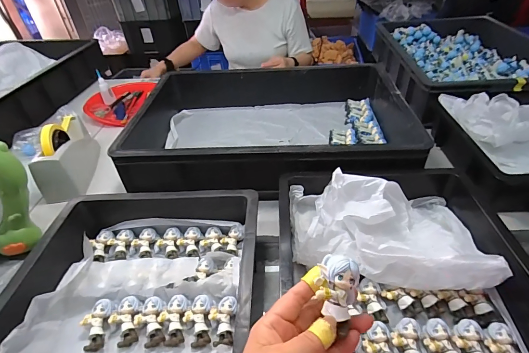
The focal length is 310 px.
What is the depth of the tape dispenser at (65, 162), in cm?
69.8
